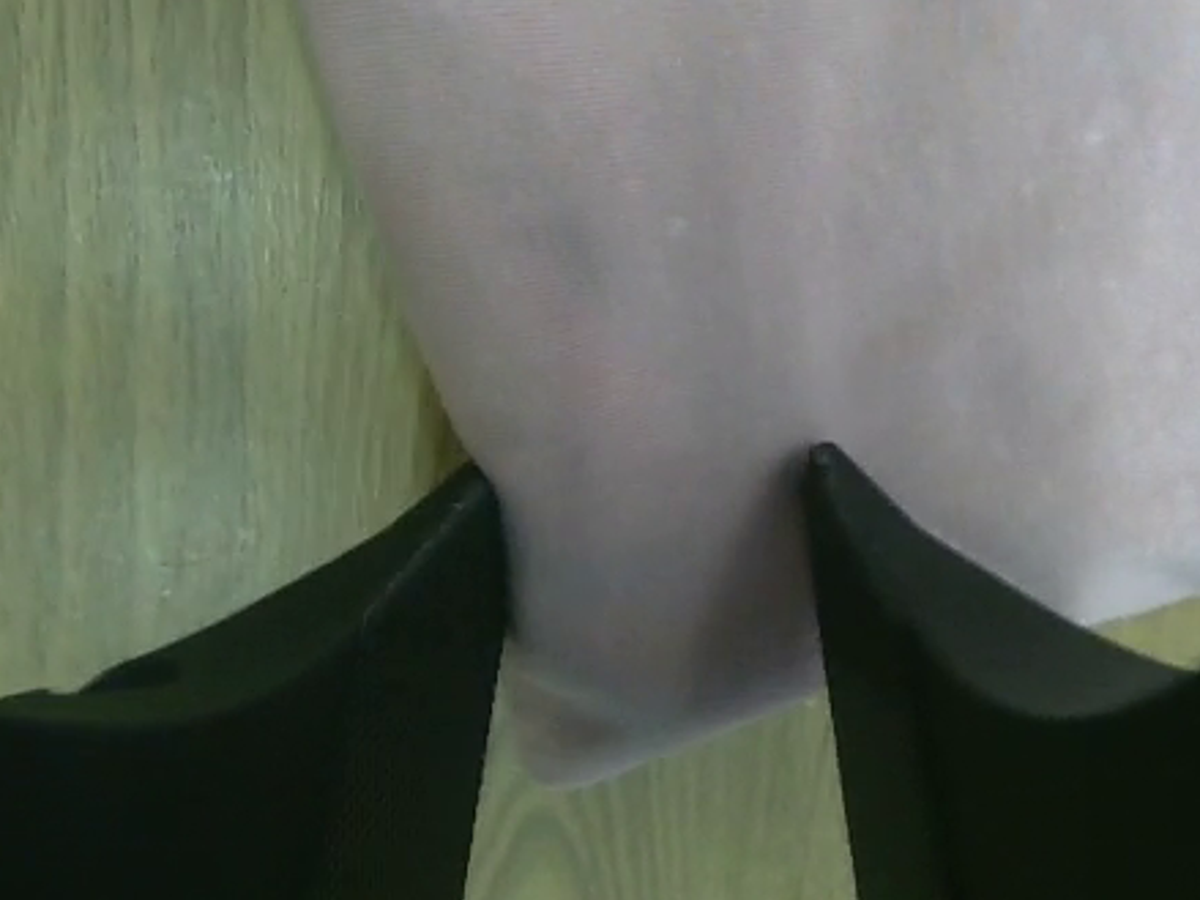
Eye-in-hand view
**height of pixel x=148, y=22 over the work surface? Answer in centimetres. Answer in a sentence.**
Its height is 0.0 cm.

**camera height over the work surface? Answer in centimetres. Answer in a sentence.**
The camera is at 14.6 cm.

